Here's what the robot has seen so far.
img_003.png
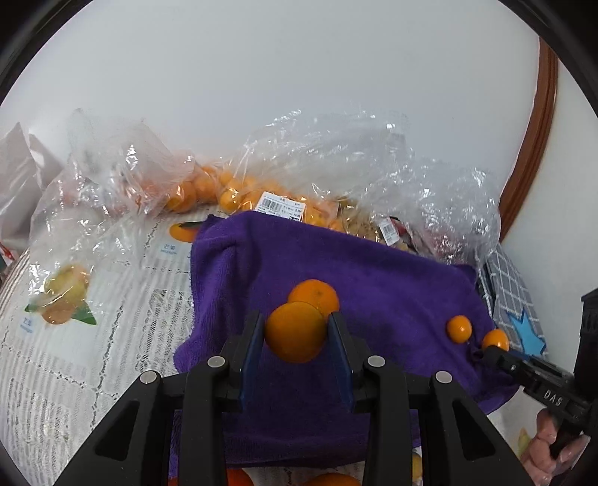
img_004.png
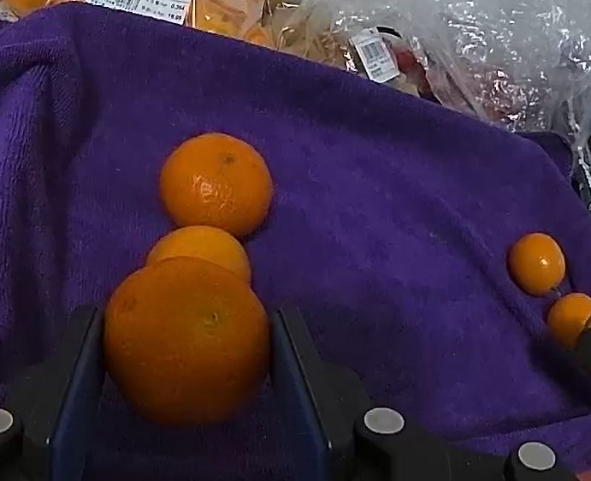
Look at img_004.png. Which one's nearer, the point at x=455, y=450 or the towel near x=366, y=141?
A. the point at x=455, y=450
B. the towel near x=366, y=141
A

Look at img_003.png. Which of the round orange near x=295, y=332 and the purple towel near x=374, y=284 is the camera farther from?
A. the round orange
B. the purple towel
B

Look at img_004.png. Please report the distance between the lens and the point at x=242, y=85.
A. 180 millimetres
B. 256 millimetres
B

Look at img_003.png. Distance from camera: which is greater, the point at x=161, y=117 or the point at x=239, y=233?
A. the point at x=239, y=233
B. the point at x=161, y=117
B

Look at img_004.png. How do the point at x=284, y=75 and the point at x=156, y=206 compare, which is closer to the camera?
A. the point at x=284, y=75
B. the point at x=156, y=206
B

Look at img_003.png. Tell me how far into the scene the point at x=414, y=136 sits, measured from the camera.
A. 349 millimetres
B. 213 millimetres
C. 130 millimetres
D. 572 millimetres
A

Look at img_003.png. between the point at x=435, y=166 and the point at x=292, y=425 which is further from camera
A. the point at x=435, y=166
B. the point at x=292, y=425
A

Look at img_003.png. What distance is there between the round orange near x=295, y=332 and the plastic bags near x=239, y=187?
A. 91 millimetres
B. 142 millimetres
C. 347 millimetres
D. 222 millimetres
D

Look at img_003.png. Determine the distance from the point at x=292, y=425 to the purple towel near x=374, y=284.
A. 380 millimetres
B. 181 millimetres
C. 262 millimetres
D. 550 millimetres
B

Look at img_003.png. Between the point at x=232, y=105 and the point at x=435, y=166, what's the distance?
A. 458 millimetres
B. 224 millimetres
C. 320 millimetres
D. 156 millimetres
C

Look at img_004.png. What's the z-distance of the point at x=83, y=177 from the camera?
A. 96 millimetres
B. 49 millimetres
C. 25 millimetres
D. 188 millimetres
D

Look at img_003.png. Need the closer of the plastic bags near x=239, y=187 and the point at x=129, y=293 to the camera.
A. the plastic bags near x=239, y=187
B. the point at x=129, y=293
B

